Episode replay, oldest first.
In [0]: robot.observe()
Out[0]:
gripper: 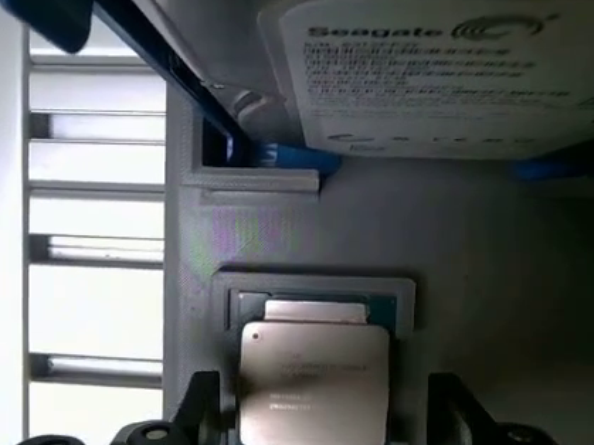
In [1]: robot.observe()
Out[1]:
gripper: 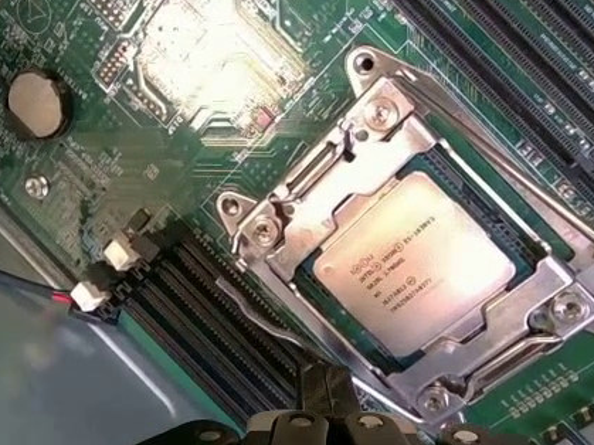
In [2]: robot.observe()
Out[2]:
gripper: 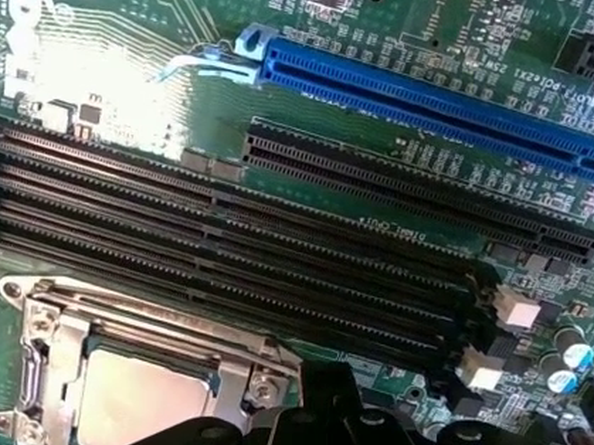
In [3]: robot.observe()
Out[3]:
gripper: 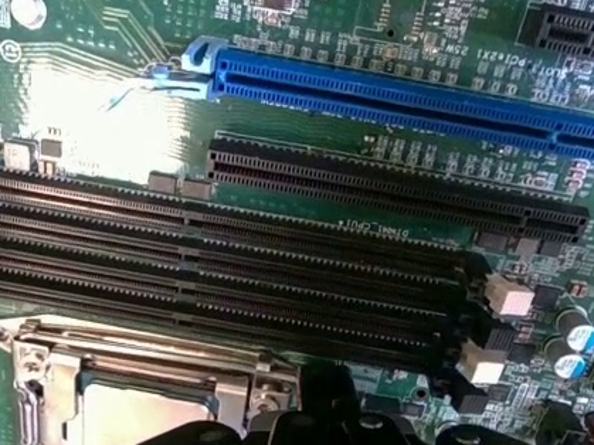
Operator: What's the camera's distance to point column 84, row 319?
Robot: The camera is separated from point column 84, row 319 by 16.0 centimeters.
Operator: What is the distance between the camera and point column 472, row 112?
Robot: From where the picture was taken, point column 472, row 112 is about 12.0 centimeters away.
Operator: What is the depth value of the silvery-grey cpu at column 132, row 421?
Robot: In this image, the depth of the silvery-grey cpu at column 132, row 421 is roughly 16.5 centimeters.
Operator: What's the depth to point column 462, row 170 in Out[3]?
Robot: The camera is separated from point column 462, row 170 in Out[3] by 13.8 centimeters.
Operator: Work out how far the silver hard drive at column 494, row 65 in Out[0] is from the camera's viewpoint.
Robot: The depth of the silver hard drive at column 494, row 65 in Out[0] is 6.5 centimeters.
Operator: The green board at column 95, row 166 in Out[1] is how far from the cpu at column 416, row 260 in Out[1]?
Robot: The straight-line distance between the cpu at column 416, row 260 in Out[1] and the green board at column 95, row 166 in Out[1] is 10.5 centimeters.
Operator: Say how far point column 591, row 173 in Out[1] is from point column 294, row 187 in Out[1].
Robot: Straight-line distance, point column 591, row 173 in Out[1] to point column 294, row 187 in Out[1]: 7.4 centimeters.
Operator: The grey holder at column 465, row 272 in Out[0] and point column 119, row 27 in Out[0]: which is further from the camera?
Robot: Ranking the grey holder at column 465, row 272 in Out[0] and point column 119, row 27 in Out[0] by depth, the farther comes out as the grey holder at column 465, row 272 in Out[0].
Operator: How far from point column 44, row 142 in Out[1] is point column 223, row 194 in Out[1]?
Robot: The 3D distance between point column 223, row 194 in Out[1] and point column 44, row 142 in Out[1] comes to 6.4 centimeters.
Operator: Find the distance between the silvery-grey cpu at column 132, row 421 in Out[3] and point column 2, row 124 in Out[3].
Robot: As the crow flies, the silvery-grey cpu at column 132, row 421 in Out[3] to point column 2, row 124 in Out[3] is 9.3 centimeters.
